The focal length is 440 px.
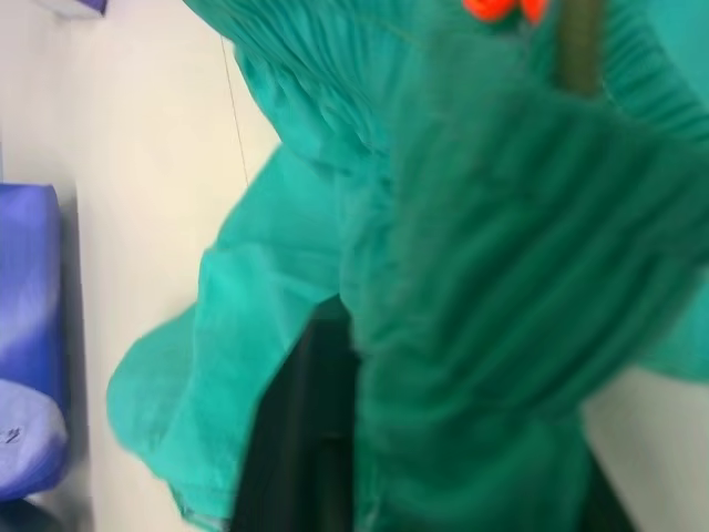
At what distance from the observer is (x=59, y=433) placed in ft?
1.070

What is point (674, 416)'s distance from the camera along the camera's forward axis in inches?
5.16

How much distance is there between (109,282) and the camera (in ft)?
1.118

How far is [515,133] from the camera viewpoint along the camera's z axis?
85 mm

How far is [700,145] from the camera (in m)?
0.089

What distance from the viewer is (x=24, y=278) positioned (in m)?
0.326

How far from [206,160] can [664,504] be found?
27.6 centimetres

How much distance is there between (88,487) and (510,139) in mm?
411

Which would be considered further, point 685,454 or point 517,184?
point 685,454

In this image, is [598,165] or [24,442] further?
[24,442]

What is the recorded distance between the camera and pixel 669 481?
5.26 inches

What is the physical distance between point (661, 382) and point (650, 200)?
78mm

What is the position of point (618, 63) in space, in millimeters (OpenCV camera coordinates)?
(73, -57, 118)

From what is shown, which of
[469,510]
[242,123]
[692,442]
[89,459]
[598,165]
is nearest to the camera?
[469,510]

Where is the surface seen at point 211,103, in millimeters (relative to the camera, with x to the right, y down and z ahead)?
(-91, -104, 272)

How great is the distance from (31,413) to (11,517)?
0.069m

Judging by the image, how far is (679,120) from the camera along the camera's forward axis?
0.368 ft

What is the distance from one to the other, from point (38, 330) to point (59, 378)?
0.042 m

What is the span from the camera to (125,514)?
0.312 m

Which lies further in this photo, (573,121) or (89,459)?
(89,459)

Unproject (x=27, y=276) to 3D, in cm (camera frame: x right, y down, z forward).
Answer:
(-25.1, 0.6, 32.7)

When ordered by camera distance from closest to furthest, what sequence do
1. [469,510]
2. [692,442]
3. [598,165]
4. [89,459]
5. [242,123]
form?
[469,510] → [598,165] → [692,442] → [242,123] → [89,459]
